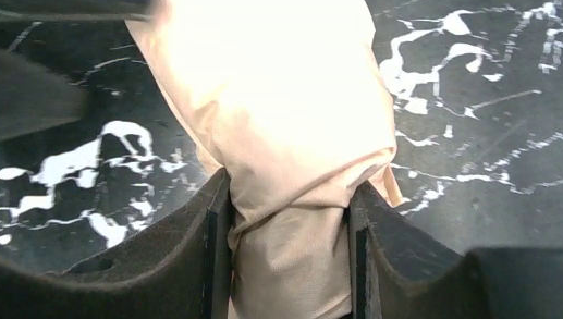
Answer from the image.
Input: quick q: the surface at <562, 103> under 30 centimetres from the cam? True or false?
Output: true
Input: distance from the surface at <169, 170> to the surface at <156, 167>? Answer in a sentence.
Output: The distance separating the surface at <169, 170> and the surface at <156, 167> is roughly 0.5 centimetres.
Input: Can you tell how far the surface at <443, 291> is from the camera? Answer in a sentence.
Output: The distance from the camera to the surface at <443, 291> is 4.3 centimetres.
